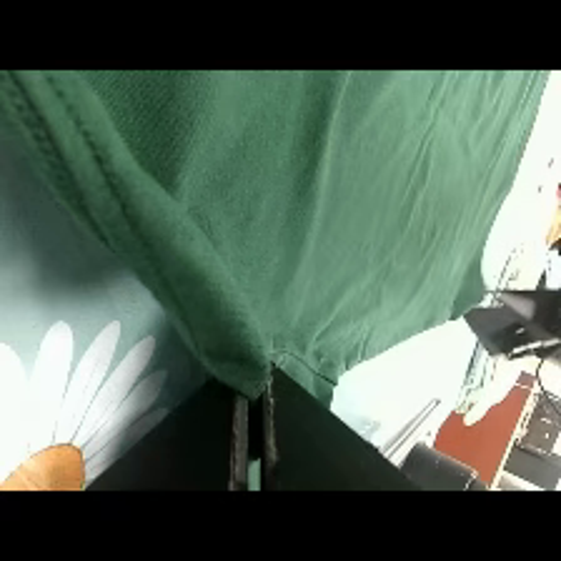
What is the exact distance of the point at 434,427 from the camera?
837 mm

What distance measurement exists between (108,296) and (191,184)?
4.5 cm

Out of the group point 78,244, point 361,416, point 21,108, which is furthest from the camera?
point 361,416

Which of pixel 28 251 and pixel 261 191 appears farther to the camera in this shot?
pixel 261 191

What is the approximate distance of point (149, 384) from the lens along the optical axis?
0.718 feet

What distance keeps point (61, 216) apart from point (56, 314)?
0.029 m

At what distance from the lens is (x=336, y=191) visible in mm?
294

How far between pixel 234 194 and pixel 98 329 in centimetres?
7.1

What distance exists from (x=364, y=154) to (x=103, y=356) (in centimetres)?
17.6

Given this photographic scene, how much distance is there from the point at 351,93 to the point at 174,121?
121 mm

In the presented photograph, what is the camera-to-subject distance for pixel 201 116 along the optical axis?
183 millimetres

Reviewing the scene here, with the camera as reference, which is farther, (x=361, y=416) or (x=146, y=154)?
(x=361, y=416)

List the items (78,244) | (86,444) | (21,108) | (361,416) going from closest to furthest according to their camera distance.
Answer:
1. (21,108)
2. (78,244)
3. (86,444)
4. (361,416)

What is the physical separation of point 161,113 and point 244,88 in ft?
0.133

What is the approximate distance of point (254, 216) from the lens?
9.32 inches

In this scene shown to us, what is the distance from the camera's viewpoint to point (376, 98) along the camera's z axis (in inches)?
11.47

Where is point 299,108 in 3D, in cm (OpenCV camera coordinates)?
(1.5, -7.2, 23.8)

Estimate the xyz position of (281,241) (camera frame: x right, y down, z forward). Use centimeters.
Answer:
(0.9, -2.1, 26.2)

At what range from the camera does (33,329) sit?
16.4cm

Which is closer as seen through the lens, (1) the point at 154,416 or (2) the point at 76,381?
(2) the point at 76,381

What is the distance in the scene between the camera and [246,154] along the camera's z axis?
0.715ft

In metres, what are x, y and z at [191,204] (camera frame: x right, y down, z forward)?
(-0.023, -0.029, 0.201)

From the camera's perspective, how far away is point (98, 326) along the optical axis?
0.186 metres
